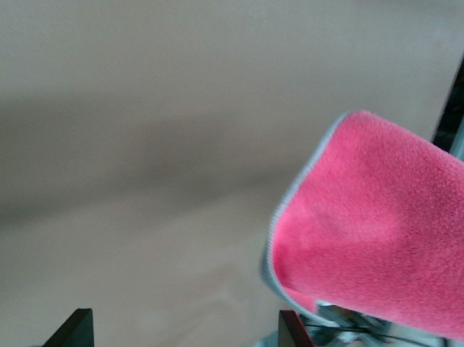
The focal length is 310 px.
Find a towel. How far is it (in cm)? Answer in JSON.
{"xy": [365, 239], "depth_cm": 22.0}
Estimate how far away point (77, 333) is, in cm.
13.1
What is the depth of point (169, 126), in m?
0.52
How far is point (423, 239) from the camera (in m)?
0.20
